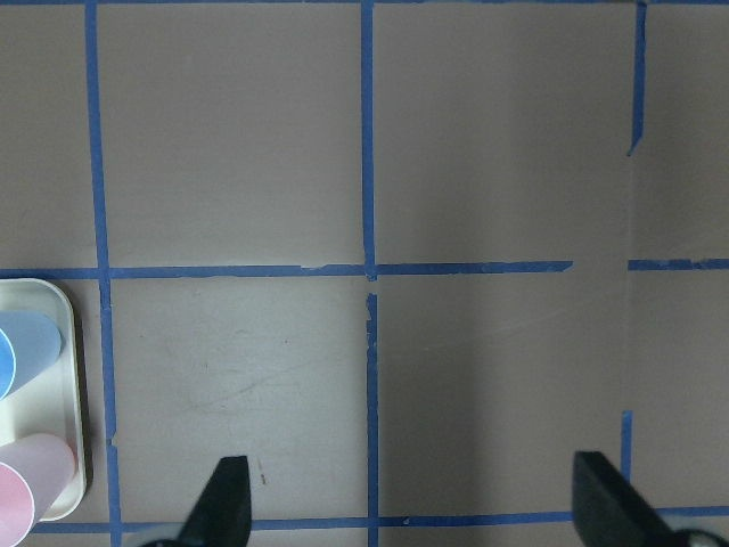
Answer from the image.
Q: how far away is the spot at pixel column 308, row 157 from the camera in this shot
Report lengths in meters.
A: About 0.470 m.
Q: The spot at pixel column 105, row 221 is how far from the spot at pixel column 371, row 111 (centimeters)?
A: About 25.7 cm.
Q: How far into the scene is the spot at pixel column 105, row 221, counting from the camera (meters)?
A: About 0.470 m.
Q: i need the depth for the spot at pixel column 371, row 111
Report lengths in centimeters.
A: About 46.8 cm.
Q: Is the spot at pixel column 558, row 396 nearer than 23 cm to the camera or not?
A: Nope.
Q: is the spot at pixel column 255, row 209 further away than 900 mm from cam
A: Nope.
